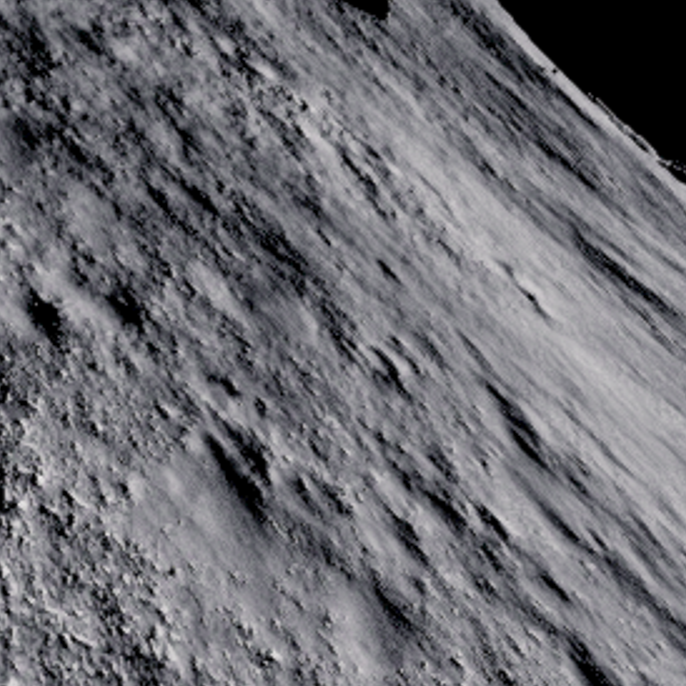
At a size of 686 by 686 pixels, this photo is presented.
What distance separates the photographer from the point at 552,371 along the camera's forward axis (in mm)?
15848

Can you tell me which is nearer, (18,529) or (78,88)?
(18,529)

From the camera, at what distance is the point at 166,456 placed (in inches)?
274

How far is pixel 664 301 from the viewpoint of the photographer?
31076 mm

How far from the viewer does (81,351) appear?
289 inches

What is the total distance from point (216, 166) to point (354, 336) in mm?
4373

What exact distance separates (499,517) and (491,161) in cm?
2479

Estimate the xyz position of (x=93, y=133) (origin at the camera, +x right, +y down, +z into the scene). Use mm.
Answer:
(-3764, -3170, 11482)

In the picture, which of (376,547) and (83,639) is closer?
(83,639)

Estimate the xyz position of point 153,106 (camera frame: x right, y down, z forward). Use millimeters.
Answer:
(-3496, -4392, 14056)

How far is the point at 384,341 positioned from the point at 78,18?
9622 mm

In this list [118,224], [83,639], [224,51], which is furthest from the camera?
[224,51]

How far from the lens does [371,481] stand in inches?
343

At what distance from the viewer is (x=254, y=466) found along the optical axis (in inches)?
301

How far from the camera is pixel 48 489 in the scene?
588 cm

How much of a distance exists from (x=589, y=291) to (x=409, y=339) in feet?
44.5

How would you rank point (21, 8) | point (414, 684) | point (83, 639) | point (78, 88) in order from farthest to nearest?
point (21, 8) → point (78, 88) → point (414, 684) → point (83, 639)

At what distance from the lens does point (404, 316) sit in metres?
13.3

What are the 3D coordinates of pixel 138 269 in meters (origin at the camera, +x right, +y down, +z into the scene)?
(-2.39, -0.90, 9.19)

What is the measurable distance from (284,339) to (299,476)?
2.47 meters

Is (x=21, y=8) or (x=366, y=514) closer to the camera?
(x=366, y=514)

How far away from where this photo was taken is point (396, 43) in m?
39.0

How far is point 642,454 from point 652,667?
250 inches
